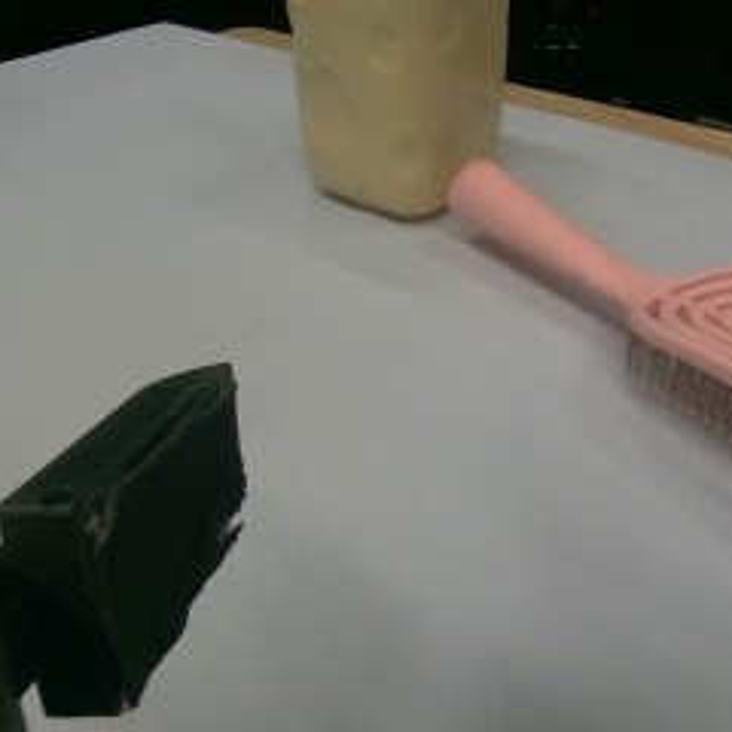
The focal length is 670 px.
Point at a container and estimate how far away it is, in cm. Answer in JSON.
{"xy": [401, 59], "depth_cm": 27.5}
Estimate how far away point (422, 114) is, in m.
0.290
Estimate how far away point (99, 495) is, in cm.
6.1
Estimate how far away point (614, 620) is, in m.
0.172
